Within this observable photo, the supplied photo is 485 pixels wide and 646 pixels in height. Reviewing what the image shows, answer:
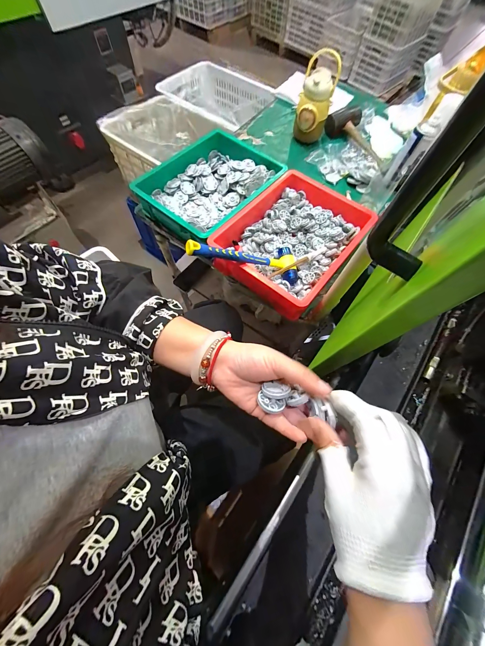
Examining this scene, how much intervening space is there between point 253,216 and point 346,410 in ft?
1.810

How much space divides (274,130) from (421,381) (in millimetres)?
925

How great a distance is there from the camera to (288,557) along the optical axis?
1.290ft

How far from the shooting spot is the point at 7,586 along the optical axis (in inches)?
4.60

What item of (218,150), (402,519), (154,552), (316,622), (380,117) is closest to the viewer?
(402,519)

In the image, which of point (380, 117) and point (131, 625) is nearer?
point (131, 625)

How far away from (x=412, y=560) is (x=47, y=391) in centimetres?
26.1

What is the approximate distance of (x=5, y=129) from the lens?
941 mm

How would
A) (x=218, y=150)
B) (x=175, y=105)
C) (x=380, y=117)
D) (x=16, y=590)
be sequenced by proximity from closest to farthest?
(x=16, y=590), (x=218, y=150), (x=380, y=117), (x=175, y=105)

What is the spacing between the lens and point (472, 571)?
26.4 cm

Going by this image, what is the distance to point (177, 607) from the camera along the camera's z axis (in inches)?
7.61

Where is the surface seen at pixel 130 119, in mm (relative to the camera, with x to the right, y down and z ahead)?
(-473, -864, 1004)

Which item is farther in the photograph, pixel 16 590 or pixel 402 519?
pixel 402 519

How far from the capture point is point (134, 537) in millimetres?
154

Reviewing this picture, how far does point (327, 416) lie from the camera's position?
0.221 metres

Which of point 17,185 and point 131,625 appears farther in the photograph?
point 17,185

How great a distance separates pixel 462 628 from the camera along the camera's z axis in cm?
23.6

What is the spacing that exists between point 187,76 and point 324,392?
163.0 centimetres

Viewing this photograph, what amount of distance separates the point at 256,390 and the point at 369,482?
0.405ft

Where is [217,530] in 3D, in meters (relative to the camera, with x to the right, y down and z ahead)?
(-0.072, 0.602, 0.688)

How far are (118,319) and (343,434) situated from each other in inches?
10.71

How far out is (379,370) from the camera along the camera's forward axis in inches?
19.12

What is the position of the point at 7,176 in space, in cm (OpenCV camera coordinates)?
(-99.4, -62.0, 100.2)
